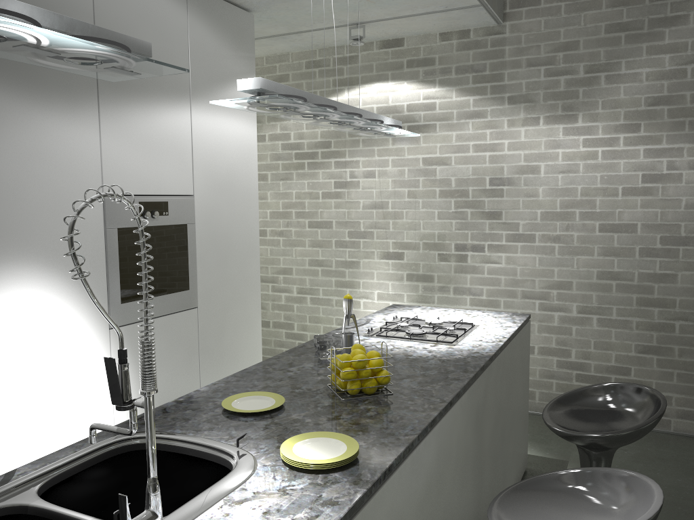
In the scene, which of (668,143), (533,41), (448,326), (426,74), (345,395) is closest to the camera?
(345,395)

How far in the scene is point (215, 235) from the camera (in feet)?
12.8

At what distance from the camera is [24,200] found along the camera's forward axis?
2688mm

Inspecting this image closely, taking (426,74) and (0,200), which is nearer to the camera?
(0,200)

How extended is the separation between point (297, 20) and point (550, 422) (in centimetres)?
338

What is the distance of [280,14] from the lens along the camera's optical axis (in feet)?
14.0

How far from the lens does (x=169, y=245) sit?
138 inches

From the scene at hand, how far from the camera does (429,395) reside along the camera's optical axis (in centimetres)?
217

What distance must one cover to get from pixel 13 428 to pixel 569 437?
2357 millimetres

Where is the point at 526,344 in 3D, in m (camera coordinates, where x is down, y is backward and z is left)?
(0.50, -3.58, -1.07)

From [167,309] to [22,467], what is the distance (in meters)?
1.94

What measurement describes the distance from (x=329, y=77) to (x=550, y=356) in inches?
116

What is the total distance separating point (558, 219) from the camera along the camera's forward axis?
4498 mm

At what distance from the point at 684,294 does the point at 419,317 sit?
2.00 meters

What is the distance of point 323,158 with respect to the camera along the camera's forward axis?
5307mm

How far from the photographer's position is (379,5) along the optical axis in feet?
13.4

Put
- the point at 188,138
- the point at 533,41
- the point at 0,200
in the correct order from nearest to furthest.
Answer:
the point at 0,200
the point at 188,138
the point at 533,41

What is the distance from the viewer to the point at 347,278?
209 inches

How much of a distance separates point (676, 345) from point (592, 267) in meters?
0.77

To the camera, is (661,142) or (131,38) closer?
(131,38)

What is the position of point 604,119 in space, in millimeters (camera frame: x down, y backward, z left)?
(-1005, -4295, -1843)

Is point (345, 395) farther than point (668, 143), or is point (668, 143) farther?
point (668, 143)

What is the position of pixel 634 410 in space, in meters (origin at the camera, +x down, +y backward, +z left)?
(0.60, -2.38, -1.14)
